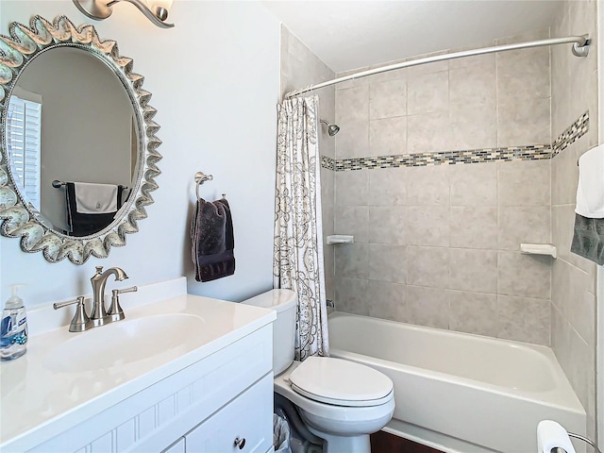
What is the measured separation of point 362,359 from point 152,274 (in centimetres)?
129

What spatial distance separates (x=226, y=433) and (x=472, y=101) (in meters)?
2.44

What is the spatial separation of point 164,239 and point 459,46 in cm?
239

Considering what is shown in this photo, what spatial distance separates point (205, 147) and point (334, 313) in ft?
5.82

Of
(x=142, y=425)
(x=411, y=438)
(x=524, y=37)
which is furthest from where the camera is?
(x=524, y=37)

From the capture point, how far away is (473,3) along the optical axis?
5.91 ft

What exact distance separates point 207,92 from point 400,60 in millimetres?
1713

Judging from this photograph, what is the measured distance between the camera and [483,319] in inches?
89.7

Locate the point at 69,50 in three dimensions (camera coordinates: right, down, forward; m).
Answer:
(-0.73, -0.55, 1.00)

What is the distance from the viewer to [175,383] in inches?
30.4

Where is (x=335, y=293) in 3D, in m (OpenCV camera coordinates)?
(0.29, 0.58, 2.78)

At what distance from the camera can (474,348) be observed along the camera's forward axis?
7.31ft

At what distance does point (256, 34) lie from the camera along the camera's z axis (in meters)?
1.83

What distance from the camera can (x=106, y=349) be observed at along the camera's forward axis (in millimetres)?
961

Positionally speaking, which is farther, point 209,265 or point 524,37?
point 524,37

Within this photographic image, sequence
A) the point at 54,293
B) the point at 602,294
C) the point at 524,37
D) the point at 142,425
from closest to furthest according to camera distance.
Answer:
the point at 142,425 < the point at 54,293 < the point at 602,294 < the point at 524,37

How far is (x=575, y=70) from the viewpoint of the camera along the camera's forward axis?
1540mm

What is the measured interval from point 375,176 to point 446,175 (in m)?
0.53

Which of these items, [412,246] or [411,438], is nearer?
[411,438]

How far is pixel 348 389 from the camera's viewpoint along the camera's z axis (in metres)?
1.44

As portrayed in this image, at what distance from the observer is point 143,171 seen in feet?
4.01

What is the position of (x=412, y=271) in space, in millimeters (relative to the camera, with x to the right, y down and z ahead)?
(856, 346, 2480)
